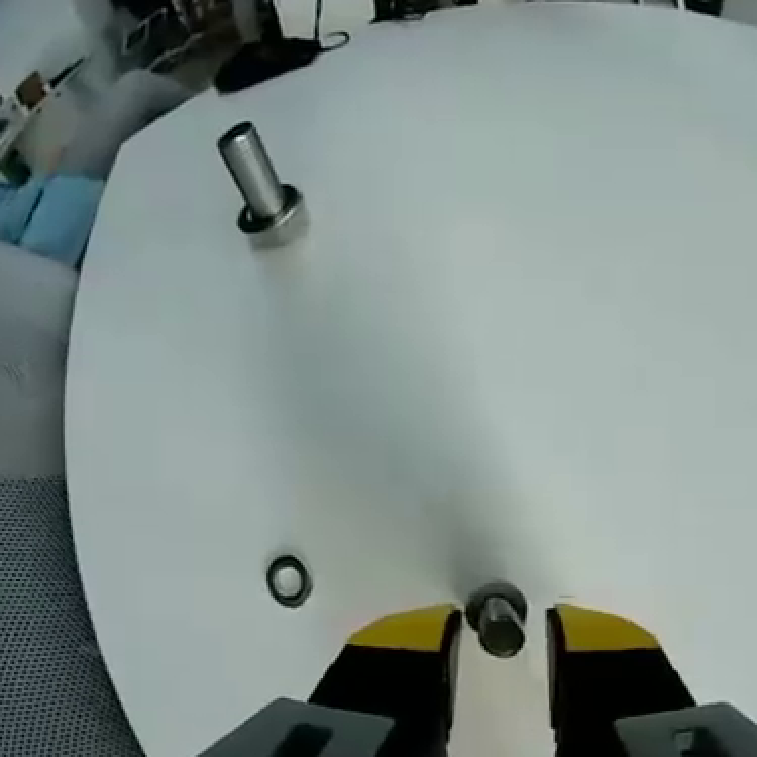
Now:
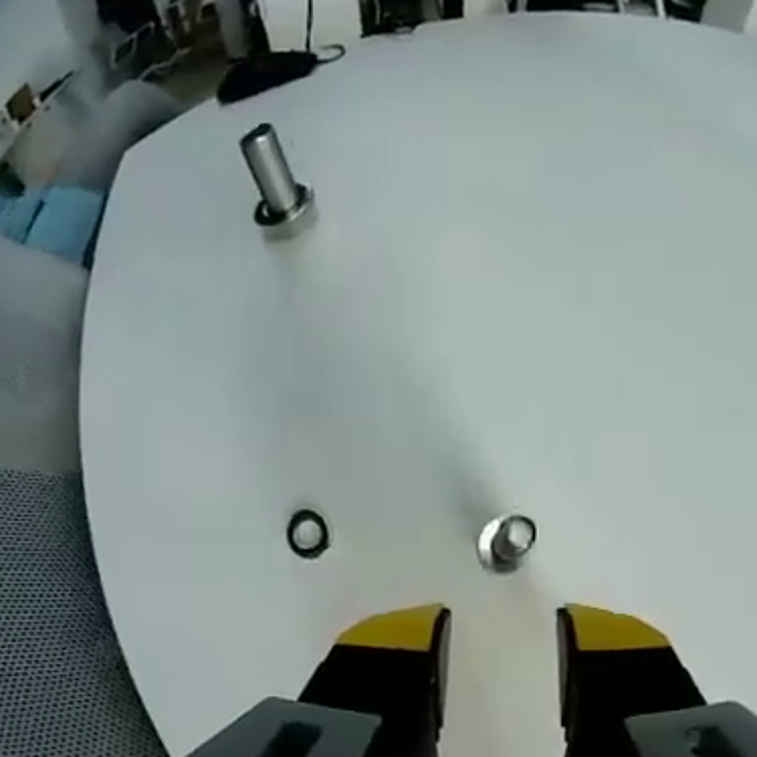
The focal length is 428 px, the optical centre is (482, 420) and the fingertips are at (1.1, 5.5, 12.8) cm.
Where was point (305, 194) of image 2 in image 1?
[294, 196]
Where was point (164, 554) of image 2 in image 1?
[145, 581]
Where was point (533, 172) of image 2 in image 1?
[547, 173]
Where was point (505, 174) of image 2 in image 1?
[516, 174]
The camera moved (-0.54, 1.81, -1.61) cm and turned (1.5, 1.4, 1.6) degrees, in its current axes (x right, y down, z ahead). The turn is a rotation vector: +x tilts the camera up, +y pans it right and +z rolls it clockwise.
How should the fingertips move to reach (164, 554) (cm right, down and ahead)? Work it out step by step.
In image 1: (145, 581)
Lens distortion: too large to triangulate
Estimated depth ~ 14.5 cm
Right of the camera ~ -14.2 cm
Down from the camera ~ 6.0 cm
Offset = (right, down, depth) - fingertips = (-14.2, 6.0, 14.5) - (1.1, 5.5, 12.8) = (-15.3, 0.5, 1.7) cm
Would closing now pinch that exact spot? no
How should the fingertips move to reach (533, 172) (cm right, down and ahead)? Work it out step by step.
In image 1: (547, 173)
Lens distortion: too large to triangulate
Estimated depth ~ 22.3 cm
Right of the camera ~ 3.1 cm
Down from the camera ~ -14.8 cm
Offset = (right, down, depth) - fingertips = (3.1, -14.8, 22.3) - (1.1, 5.5, 12.8) = (2.0, -20.3, 9.5) cm
Would closing now pinch that exact spot? no
